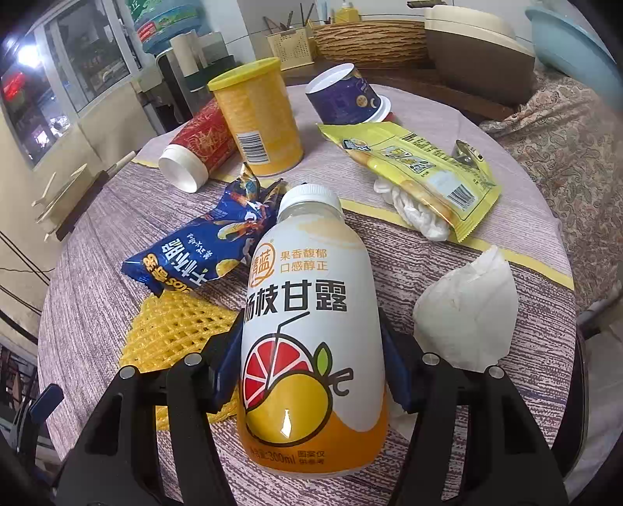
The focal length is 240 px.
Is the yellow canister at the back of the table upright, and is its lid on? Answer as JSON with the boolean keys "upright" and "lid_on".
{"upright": true, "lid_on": true}
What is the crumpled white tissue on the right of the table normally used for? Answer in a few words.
wiping hands or spills
Is the surface at (337, 202) set back farther from the camera than the red cup at (199, 148)? (yes/no)
No
Which has the lower depth value, the surface at (215, 212) or the blue snack bag at (203, 249)?
blue snack bag at (203, 249)
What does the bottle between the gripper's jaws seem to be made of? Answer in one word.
plastic
Tell me: the yellow can at (261, 121) or the yellow wrapper at (425, 167), which is nearer the camera?
yellow wrapper
